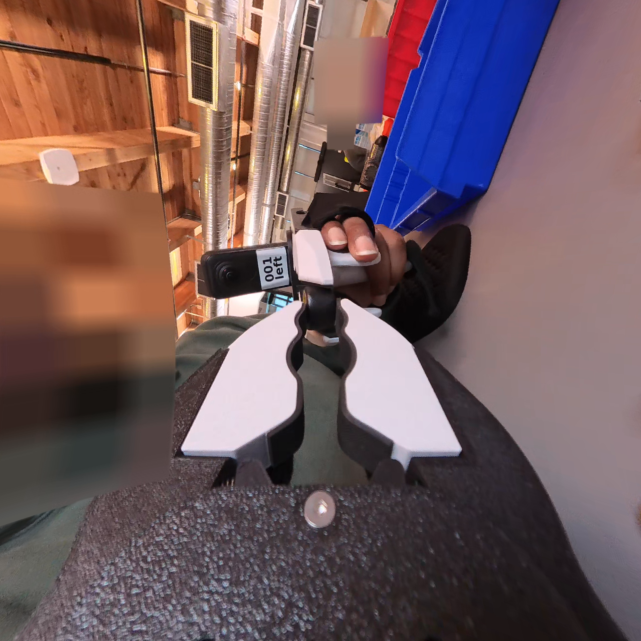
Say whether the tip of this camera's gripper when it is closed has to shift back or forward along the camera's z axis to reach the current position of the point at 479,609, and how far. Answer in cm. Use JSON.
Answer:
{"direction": "back", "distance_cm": 10.6}

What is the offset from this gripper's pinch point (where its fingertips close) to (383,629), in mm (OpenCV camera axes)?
(9, 51, -107)

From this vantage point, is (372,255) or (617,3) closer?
(372,255)

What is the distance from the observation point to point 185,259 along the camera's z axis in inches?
178.96

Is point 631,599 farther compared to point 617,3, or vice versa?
point 617,3

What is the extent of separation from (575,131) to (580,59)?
0.070 metres

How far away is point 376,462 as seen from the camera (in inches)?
2.75

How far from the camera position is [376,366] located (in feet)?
0.285

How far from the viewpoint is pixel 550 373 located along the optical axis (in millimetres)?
142

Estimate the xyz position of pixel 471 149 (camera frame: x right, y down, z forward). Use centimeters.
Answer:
(14.9, -16.8, 26.4)

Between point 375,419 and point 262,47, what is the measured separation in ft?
20.811

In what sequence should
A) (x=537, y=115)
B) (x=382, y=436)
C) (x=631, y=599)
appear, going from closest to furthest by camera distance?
(x=382, y=436) < (x=631, y=599) < (x=537, y=115)

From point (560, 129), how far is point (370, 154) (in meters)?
0.809

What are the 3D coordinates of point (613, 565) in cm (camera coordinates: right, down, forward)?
(10.3, 8.6, 9.5)

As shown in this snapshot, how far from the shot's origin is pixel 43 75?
2.125 m

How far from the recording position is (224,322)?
0.409 metres

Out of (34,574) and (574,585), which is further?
(34,574)

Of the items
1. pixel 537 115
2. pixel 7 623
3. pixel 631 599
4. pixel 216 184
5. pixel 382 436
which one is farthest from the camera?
pixel 216 184

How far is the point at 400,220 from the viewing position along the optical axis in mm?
397

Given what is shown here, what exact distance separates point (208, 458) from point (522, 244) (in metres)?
0.235

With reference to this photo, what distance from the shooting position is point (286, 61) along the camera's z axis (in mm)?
4912

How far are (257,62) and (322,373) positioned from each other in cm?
622.5

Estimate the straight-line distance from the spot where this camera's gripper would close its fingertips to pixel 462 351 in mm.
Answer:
148

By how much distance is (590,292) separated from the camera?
13.5cm

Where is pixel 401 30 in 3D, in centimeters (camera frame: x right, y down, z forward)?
(16.7, -59.5, 55.2)

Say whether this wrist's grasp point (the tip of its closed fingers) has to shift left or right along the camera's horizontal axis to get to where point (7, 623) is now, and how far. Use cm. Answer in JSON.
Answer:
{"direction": "left", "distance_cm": 18.5}

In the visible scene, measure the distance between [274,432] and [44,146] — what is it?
3.274 meters
